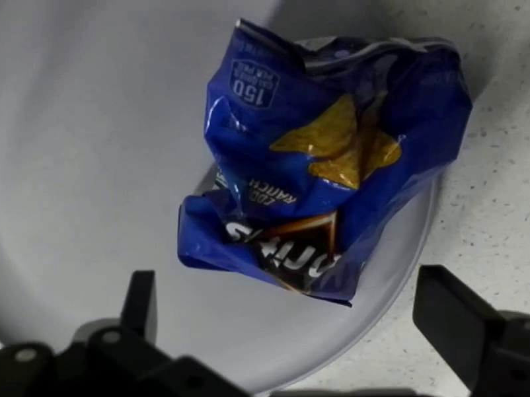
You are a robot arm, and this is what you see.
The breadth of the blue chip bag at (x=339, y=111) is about 99 mm.
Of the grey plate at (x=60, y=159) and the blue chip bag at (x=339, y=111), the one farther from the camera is the grey plate.
